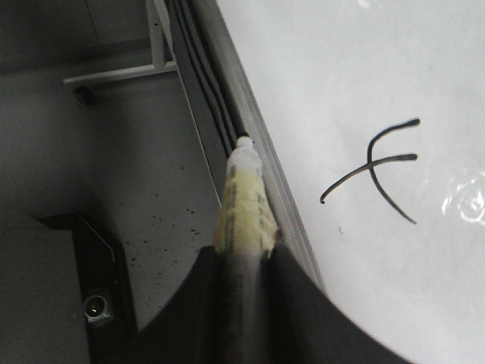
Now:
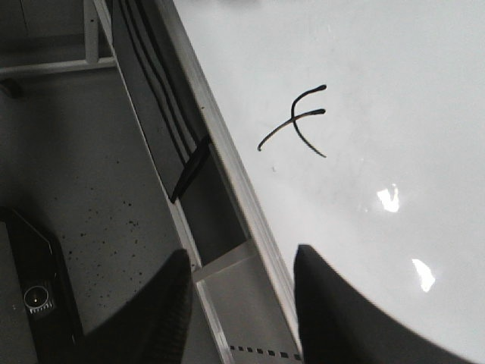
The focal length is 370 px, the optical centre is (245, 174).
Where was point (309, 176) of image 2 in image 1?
[391, 246]
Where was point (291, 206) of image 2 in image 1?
[363, 283]
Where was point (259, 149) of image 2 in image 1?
[322, 201]
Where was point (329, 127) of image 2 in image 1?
[422, 180]
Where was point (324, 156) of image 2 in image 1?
[414, 222]
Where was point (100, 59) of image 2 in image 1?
[167, 63]
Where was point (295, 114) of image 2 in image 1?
[374, 159]
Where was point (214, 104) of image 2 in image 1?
[267, 137]
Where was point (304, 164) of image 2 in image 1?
[383, 228]
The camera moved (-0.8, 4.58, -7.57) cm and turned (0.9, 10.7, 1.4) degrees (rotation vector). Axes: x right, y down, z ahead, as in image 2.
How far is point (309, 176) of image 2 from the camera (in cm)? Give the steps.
In image 1: (391, 246)
Lens distortion: small
With the camera's turn undone = (391, 246) rotated by (-0.9, -10.7, -1.4) degrees = (318, 245)
Shift in y = 245 - 176 = 69 px
Pixels from centre = 245 - 174 = 71 px
Depth = (focal length × move down - pixels from centre × move ahead) / shift = (370 × 4.58 - 71 × (-7.57)) / 69 = (1694.6 - (-537.47)) / 69 = 2232.07 / 69 = 32.3 cm
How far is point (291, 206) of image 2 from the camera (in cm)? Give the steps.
In image 1: (363, 283)
Lens distortion: small
With the camera's turn undone = (363, 283) rotated by (-0.9, -10.7, -1.4) degrees = (293, 283)
Shift in y = 283 - 206 = 77 px
Pixels from centre = 283 - 174 = 109 px
Depth = (focal length × move down - pixels from centre × move ahead) / shift = (370 × 4.58 - 109 × (-7.57)) / 77 = (1694.6 - (-825.13)) / 77 = 2519.73 / 77 = 32.7 cm
